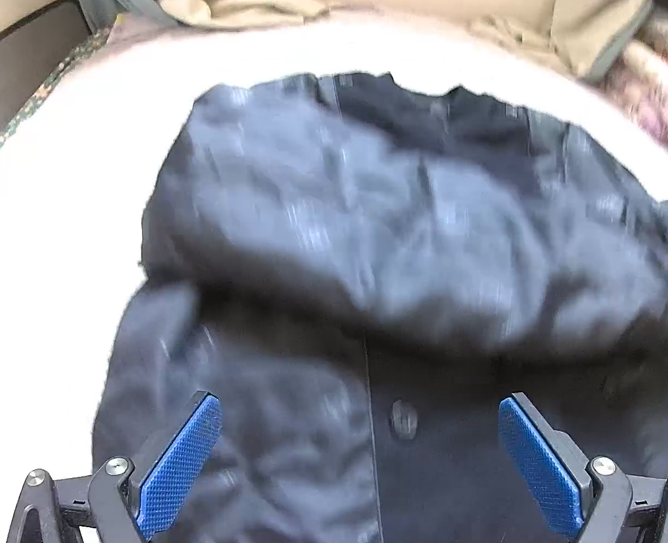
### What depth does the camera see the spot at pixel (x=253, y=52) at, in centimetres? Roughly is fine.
44 cm.

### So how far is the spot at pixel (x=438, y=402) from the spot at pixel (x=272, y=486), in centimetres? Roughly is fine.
9 cm.

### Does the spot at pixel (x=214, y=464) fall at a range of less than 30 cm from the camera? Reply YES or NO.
YES.

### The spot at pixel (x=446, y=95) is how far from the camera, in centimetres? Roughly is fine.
35 cm.

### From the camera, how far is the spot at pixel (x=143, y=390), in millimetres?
133 mm.

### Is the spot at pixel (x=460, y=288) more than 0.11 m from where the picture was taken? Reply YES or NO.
YES.

